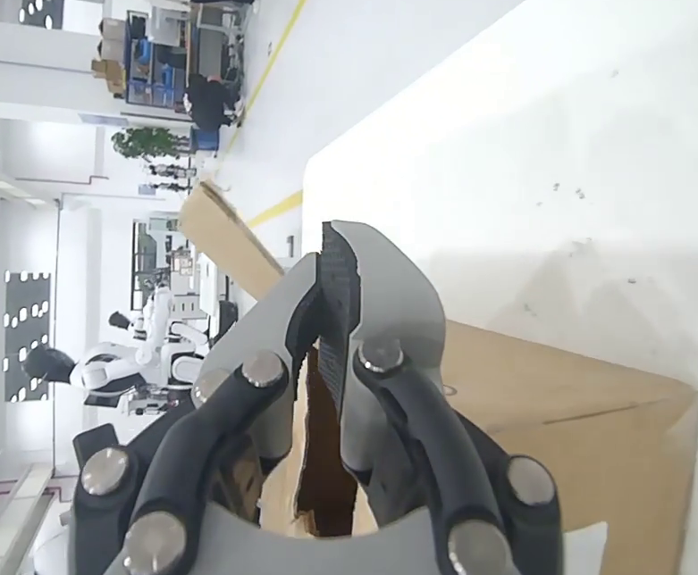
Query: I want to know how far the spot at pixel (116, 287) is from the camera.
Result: 678.9 centimetres
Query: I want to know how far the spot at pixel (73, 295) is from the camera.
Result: 667.3 centimetres
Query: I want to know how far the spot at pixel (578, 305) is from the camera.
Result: 28.0 centimetres
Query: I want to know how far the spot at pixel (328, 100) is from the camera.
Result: 244.1 centimetres
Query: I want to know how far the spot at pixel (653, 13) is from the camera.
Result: 22.0 centimetres
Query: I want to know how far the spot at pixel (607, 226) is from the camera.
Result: 25.8 centimetres
